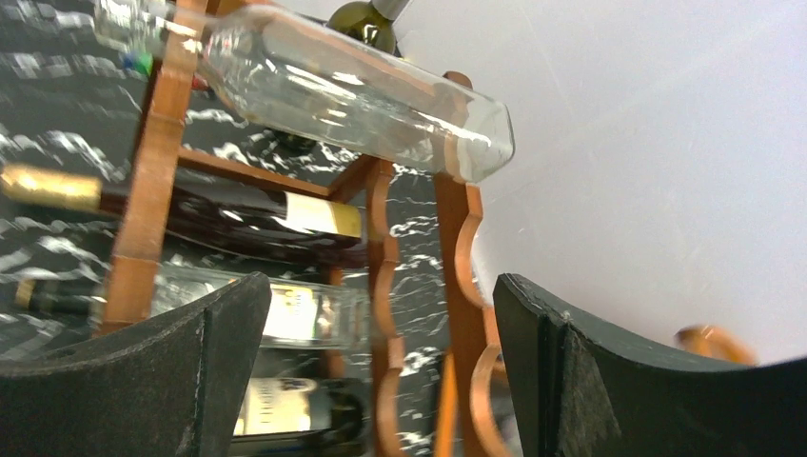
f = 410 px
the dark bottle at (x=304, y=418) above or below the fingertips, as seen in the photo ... Below.
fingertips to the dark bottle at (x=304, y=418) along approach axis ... 2.2 cm.
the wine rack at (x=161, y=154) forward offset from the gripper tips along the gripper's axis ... 7.2 cm.
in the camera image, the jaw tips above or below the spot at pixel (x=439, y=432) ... Above.
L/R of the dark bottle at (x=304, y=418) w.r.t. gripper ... Left.
